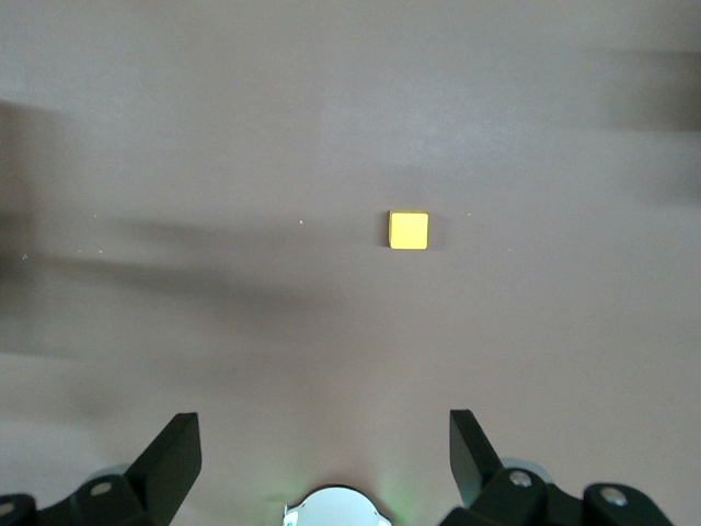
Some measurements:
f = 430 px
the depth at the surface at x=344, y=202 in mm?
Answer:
622 mm
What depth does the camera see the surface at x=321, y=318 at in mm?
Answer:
663 mm
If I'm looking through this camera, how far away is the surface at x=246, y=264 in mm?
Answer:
648 mm
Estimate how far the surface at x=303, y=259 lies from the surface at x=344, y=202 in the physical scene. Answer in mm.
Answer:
106 mm
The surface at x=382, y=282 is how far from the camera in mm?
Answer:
647 mm
